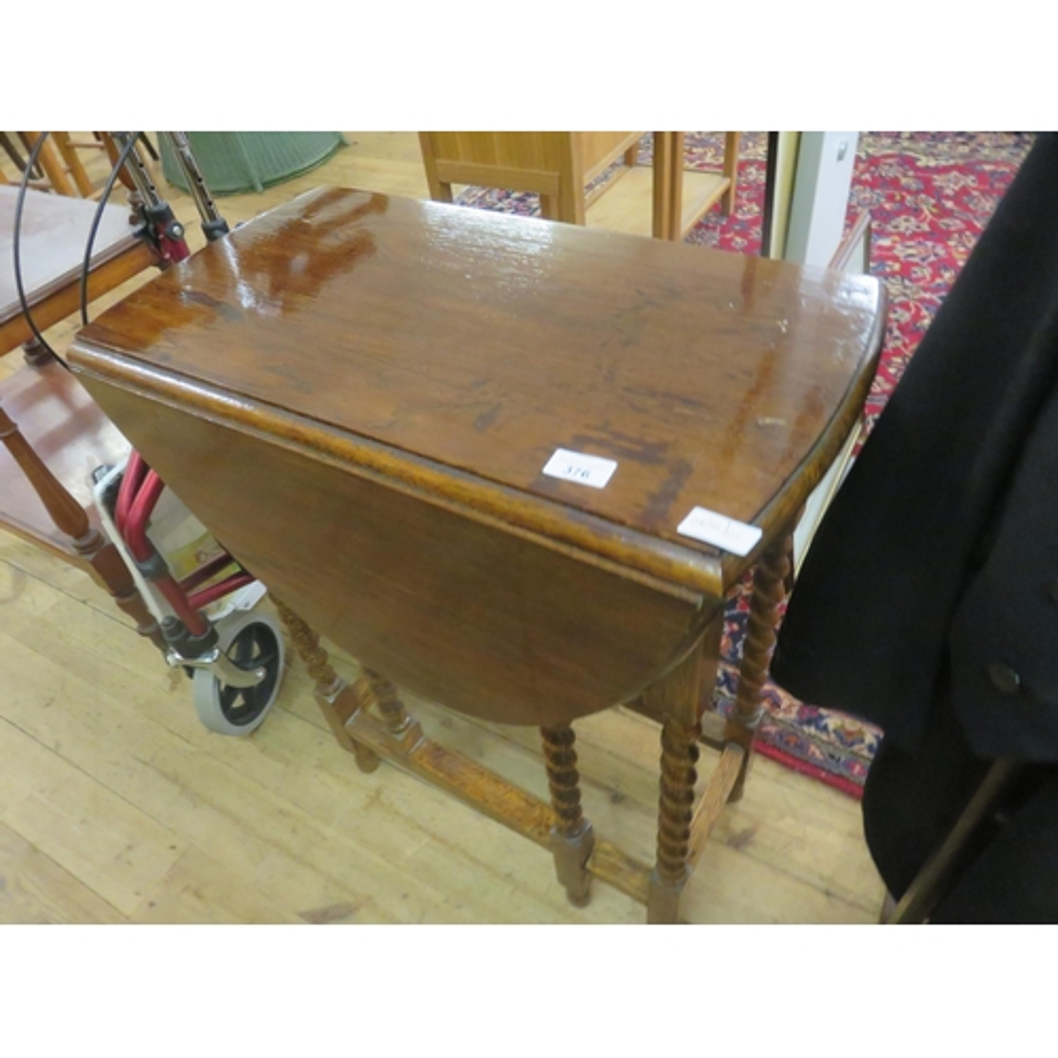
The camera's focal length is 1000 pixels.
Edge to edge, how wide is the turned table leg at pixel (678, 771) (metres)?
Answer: 0.038 metres
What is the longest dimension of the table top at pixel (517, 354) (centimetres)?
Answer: 71.0 centimetres
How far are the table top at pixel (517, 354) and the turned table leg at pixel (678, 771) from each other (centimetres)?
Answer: 46.6 centimetres
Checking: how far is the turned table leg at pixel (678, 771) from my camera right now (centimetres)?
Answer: 104.8 centimetres
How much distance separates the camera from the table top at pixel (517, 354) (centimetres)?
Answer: 93.0 centimetres
